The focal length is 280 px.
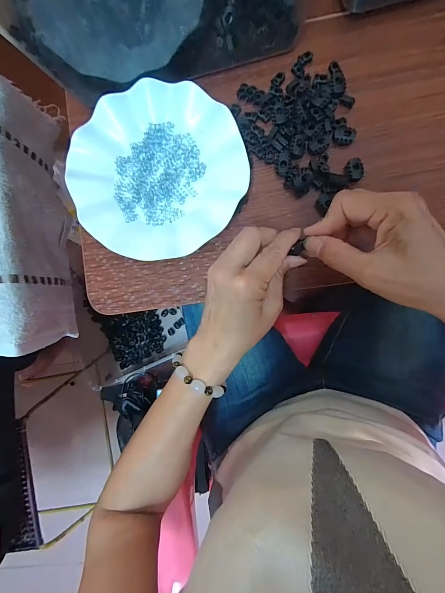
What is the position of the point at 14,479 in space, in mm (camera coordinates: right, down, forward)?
(-360, 318, 492)

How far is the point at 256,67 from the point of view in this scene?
31.5 cm

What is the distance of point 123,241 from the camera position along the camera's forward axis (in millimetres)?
300

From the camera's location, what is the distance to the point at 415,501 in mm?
207

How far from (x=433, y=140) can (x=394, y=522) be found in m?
0.343

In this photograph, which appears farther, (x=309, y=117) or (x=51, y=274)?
(x=51, y=274)

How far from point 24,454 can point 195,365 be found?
18.38 inches

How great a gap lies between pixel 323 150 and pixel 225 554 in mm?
363

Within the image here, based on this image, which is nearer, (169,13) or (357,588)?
(357,588)

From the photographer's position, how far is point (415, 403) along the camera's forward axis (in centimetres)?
39.6

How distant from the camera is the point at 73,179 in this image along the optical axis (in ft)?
0.988

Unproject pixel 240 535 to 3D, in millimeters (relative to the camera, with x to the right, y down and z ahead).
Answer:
(13, 173, 205)

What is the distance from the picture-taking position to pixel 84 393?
33.28 inches

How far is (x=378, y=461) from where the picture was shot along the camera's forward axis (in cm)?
24.3

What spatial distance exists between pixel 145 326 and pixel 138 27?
2.184 feet

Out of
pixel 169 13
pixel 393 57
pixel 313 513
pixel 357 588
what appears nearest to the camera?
pixel 357 588

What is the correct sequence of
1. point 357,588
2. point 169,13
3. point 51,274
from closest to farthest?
point 357,588, point 169,13, point 51,274

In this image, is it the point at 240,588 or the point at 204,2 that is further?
the point at 204,2

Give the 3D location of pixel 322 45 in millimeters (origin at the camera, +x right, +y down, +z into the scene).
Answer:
(109, -272, 308)

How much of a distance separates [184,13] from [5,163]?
28.6cm

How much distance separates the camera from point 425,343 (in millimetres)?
394

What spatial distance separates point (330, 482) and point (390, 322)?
0.272m

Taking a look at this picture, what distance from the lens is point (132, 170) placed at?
31.3 centimetres
